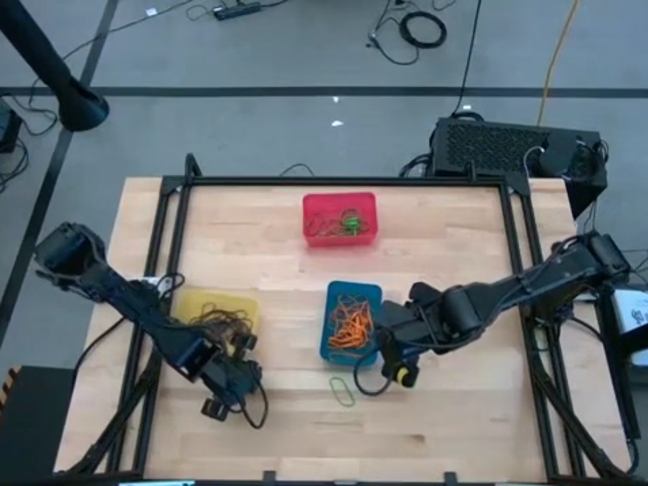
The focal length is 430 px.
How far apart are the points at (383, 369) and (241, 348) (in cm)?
32.0
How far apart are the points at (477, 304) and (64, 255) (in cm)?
63.1
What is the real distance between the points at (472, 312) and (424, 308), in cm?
7.7
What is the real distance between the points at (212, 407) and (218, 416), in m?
0.020
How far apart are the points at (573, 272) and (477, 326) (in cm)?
15.9
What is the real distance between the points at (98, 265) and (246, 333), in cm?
34.5
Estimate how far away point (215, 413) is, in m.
0.847
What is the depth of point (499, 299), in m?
0.617
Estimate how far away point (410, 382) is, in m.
0.744
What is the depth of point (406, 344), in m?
0.640
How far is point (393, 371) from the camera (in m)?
0.740
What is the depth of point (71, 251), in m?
0.678
